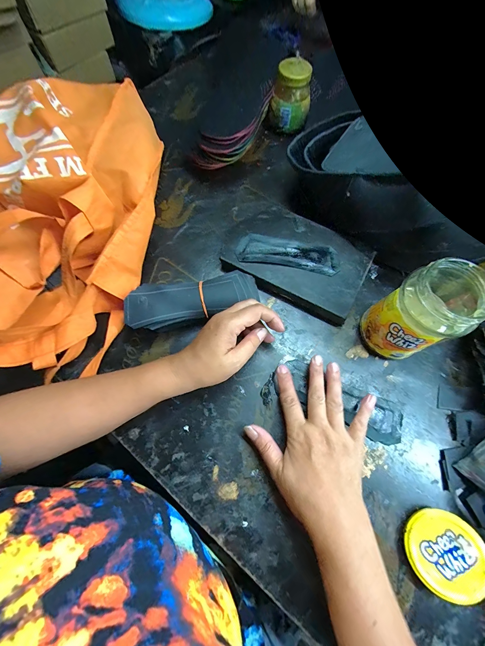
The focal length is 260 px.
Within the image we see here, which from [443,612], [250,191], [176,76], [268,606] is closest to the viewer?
[443,612]

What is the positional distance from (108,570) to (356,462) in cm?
23.2

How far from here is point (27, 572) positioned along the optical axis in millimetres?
148

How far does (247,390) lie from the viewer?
0.334m

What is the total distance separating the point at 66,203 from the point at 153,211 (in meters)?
0.098

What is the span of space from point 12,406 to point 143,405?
122 mm

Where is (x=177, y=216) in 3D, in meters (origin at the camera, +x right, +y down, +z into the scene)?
(-0.107, -0.177, 0.433)

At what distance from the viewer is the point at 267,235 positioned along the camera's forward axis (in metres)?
0.395

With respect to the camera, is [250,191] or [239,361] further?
[250,191]

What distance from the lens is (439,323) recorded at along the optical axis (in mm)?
250

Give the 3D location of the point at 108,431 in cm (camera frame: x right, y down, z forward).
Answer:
(-15.1, 12.3, 29.5)

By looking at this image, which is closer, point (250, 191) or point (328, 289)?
point (328, 289)

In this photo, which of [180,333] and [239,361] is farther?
[180,333]

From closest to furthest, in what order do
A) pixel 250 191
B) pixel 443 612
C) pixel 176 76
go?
pixel 443 612, pixel 250 191, pixel 176 76

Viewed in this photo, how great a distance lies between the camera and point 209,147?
401 mm

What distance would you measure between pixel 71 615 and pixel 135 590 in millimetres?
50

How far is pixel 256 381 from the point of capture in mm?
338

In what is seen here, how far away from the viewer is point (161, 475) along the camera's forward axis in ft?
0.974

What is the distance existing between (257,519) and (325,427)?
124mm

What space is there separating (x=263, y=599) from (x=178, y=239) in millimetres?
491

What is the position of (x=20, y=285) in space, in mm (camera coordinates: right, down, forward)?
(-284, -48, 334)

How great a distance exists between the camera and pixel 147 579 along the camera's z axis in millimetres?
200

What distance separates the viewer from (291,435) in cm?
29.1
